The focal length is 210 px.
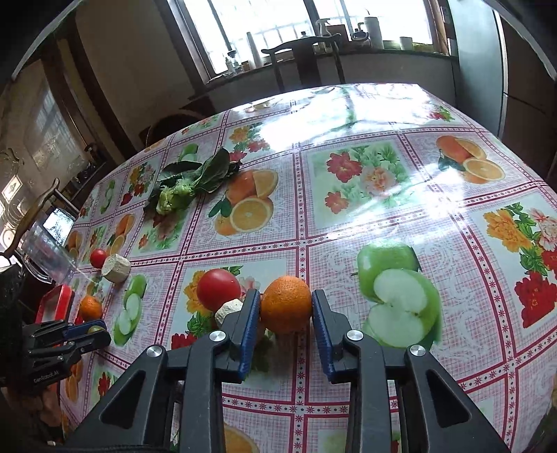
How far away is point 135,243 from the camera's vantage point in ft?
0.83

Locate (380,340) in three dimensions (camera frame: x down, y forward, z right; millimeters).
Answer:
(57, 103, 55)

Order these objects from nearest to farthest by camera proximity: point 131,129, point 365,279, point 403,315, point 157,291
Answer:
point 403,315, point 365,279, point 157,291, point 131,129

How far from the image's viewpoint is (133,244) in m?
0.26

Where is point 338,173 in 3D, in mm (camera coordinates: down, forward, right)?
(-65, 200, 53)

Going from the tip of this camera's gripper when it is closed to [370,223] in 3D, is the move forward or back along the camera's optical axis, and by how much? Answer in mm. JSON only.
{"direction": "forward", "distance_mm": 27}

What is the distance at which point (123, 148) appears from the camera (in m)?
1.33

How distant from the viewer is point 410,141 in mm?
189

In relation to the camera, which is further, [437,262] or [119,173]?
[119,173]

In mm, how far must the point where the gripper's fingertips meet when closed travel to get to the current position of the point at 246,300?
30

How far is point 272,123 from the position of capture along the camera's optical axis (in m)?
0.29

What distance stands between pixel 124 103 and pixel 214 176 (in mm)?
1844

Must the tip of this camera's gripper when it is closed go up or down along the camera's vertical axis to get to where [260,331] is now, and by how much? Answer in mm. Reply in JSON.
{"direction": "down", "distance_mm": 23}

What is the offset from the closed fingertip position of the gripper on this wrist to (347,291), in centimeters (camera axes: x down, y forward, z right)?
(-0.3, 0.2, 4.0)

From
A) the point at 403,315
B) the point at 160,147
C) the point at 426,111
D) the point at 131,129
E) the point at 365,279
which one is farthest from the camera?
the point at 131,129

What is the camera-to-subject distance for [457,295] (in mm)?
91

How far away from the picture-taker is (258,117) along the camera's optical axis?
312mm

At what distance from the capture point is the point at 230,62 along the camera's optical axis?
107.9cm

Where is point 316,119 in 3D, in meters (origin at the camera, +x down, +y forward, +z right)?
(-0.167, 0.262, 0.045)

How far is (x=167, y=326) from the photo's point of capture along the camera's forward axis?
157 mm

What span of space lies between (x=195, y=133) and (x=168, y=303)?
313 millimetres

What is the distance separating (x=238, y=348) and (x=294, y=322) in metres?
0.04

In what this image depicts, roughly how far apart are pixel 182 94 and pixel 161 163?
1.40 meters

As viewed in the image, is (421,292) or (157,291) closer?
(421,292)

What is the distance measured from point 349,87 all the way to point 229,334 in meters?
0.40

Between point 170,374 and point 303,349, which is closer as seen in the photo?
point 170,374

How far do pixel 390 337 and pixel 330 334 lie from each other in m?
0.05
